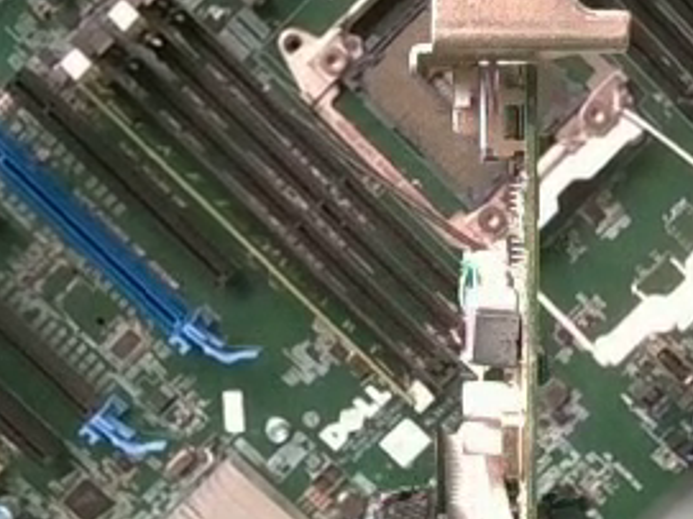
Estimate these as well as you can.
Depth reading at the surface at (300, 446)?
=> The camera is 33.4 cm from the surface at (300, 446).
Camera distance of the surface at (620, 481)?
=> 33.1 cm, roughly.
is the surface at (691, 487) further away than 20 cm from cam
Write 1 for yes and 0 for no.
=> 1
Camera distance of the surface at (52, 351)?
=> I'd say 33.2 cm.
How much distance separates the camera from the surface at (24, 123)?
=> Somewhere near 32.4 cm.
